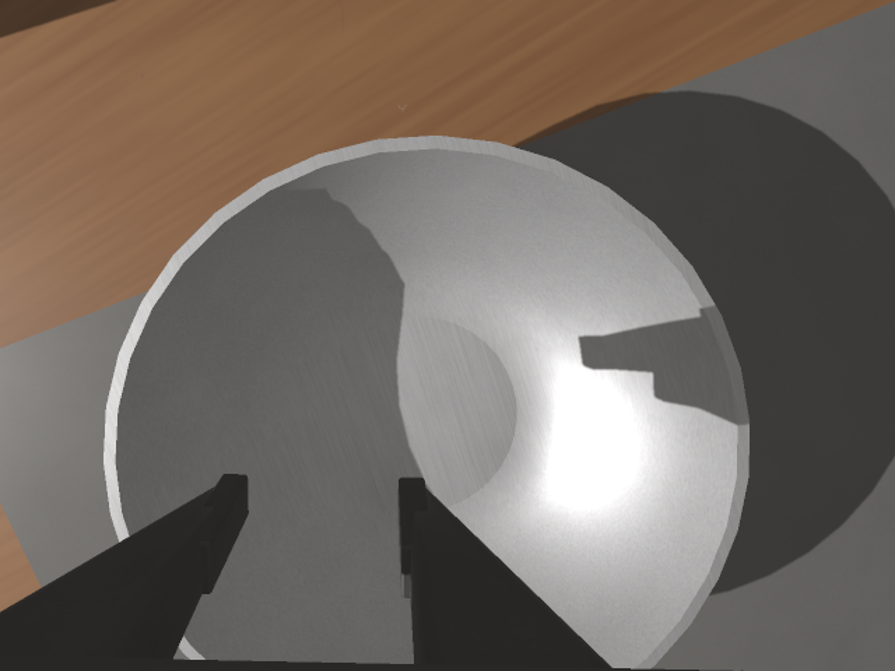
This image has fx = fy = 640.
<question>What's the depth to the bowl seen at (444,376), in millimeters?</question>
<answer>206</answer>
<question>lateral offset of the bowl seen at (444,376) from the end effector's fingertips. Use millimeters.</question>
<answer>right: 32</answer>
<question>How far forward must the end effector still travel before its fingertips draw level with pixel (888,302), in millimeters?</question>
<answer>77</answer>
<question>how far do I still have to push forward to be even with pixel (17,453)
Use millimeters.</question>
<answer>75</answer>
